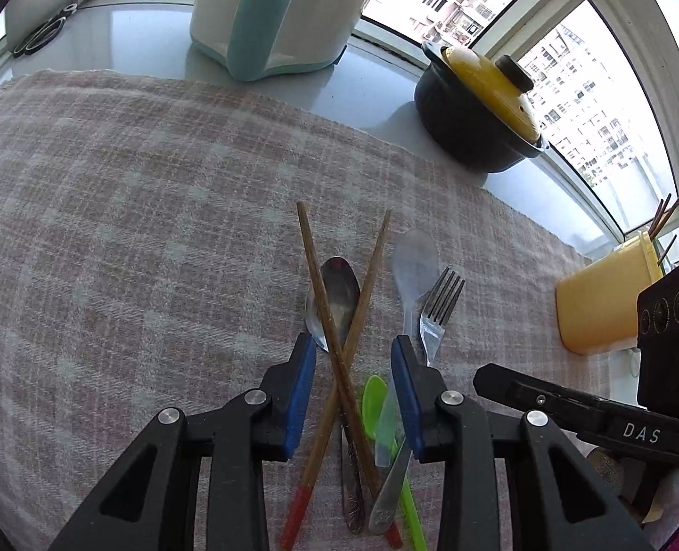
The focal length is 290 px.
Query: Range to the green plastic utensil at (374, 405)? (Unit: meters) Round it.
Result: 0.15 meters.
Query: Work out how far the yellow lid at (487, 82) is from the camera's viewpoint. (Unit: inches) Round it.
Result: 8 inches.
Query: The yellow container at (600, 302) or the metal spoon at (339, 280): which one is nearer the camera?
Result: The metal spoon.
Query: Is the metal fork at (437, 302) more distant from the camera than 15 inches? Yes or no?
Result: No.
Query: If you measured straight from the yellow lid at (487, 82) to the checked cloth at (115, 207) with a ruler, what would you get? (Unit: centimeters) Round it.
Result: 32 centimeters.
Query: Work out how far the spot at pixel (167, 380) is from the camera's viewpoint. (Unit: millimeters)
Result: 117 millimeters.
